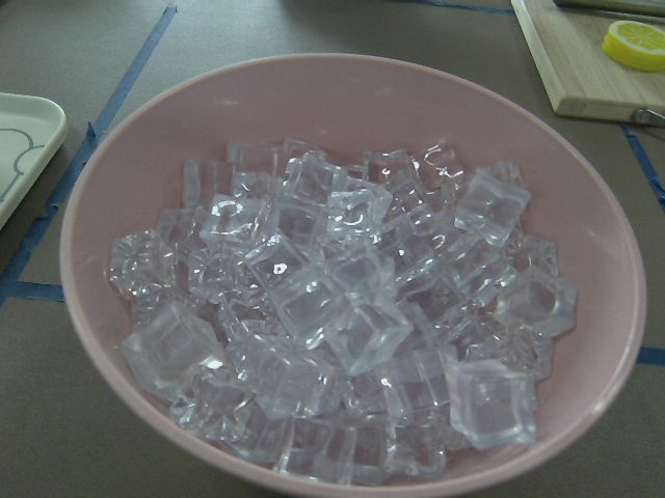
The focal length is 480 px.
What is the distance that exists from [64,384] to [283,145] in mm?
154

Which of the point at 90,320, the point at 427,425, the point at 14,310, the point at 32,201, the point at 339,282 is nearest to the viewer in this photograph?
the point at 90,320

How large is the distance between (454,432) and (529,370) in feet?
0.123

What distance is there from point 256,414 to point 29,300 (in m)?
0.162

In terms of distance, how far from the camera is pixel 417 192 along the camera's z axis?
0.745ft

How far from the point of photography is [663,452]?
224 mm

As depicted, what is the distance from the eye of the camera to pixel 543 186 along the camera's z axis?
0.215 m

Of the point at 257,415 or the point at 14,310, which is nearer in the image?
the point at 257,415

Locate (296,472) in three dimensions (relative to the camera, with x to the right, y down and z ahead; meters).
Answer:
(-0.011, 0.068, 0.149)

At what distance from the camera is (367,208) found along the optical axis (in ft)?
0.685

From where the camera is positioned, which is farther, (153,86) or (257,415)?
(153,86)

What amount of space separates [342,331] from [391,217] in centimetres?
6.8

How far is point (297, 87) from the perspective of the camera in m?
0.238

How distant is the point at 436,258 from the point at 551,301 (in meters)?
0.048

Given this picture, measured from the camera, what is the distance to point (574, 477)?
0.214m

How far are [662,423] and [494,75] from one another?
306 millimetres

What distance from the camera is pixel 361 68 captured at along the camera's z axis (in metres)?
0.234

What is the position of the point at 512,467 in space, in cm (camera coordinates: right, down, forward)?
(4.5, 5.5, 12.2)

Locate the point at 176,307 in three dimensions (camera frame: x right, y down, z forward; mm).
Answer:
(-53, 19, 163)

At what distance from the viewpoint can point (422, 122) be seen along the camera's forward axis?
0.240m

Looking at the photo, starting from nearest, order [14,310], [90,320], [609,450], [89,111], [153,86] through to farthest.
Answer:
1. [90,320]
2. [609,450]
3. [14,310]
4. [89,111]
5. [153,86]

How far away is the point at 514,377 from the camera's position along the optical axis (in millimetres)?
159

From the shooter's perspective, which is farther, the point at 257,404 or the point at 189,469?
the point at 189,469
